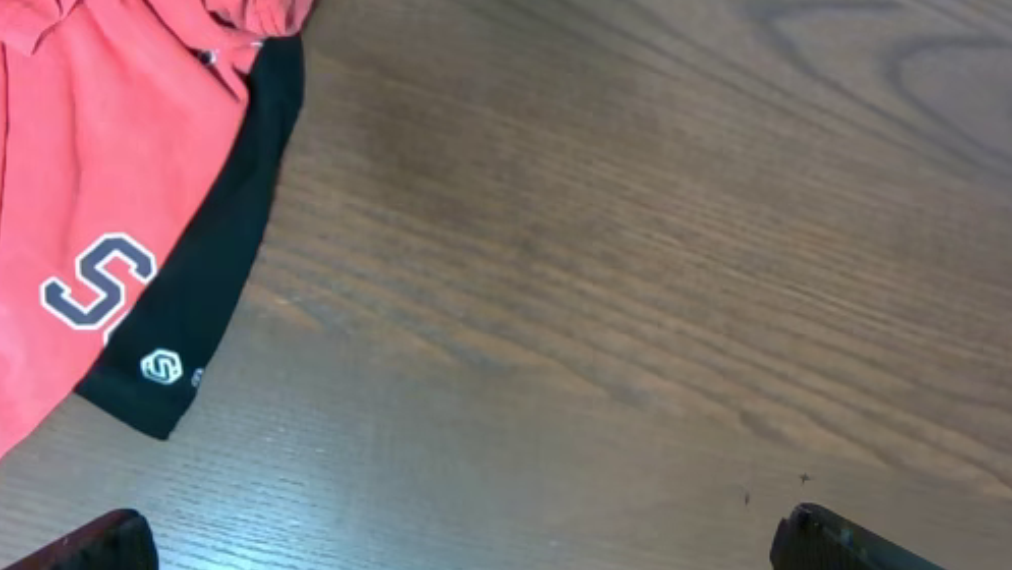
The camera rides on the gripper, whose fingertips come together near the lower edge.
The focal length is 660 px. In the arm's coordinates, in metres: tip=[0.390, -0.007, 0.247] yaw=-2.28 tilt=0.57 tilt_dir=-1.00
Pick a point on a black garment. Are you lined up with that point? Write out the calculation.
Black garment: at (143, 377)
Where the gripper would land: (374, 414)
Gap right in the picture ~ -0.113 m
Gap up in the picture ~ 0.018 m
Picture right, in the arm's axes = (cos(yaw), sin(yaw)) = (cos(-2.28), sin(-2.28)) = (-0.651, -0.759)
Picture up, in the arm's axes = (-sin(yaw), cos(yaw)) = (0.759, -0.651)
Move = gap right * picture right + gap up * picture up = -0.113 * (-0.651, -0.759) + 0.018 * (0.759, -0.651) = (0.087, 0.074) m
Goal = tip + move = (0.390, -0.007) + (0.087, 0.074) = (0.477, 0.067) m
Length of the move = sqrt(0.087**2 + 0.074**2) = 0.114 m
Lined up (within 0.02 m)? 0.114 >= 0.02, so no
